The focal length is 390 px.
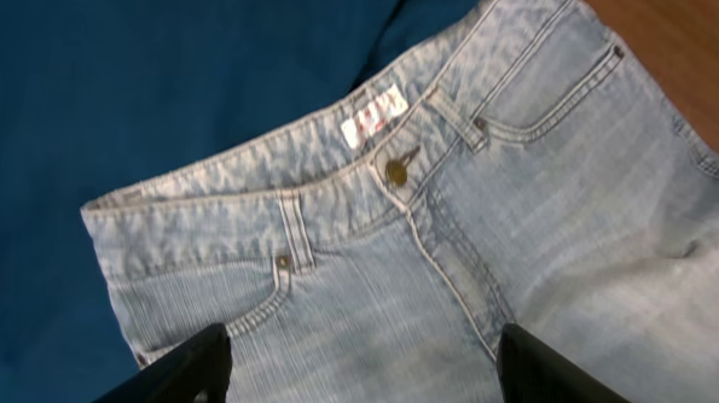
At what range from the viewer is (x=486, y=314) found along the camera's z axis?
282 millimetres

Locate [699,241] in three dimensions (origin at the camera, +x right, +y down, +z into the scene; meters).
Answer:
(0.270, 0.032, 0.302)

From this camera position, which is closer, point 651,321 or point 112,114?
point 112,114

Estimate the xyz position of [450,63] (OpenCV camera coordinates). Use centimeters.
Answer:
(6.0, -9.1, 25.6)

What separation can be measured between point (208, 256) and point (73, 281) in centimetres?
8.1

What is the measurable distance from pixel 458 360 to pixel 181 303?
19.2 cm

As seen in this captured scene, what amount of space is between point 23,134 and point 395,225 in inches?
8.44

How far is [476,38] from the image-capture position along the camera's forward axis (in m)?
0.256

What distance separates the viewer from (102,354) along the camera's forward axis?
24.7cm

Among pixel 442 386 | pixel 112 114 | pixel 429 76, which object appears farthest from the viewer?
pixel 442 386

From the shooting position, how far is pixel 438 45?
0.823 ft

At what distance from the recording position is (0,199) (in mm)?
213

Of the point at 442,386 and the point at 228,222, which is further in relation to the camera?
the point at 442,386

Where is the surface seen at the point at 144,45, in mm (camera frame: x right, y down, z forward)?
(-108, -79, 199)

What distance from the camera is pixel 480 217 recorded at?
27.9 centimetres

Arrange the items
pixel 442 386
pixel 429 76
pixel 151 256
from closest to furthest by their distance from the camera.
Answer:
pixel 151 256 < pixel 429 76 < pixel 442 386

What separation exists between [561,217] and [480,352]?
0.378 feet

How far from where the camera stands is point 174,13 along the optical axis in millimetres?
200

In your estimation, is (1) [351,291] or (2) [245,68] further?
(1) [351,291]

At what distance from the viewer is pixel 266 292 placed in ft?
0.838

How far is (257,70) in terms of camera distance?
21.6cm

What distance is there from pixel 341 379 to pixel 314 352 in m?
0.026

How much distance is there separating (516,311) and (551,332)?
0.033 metres
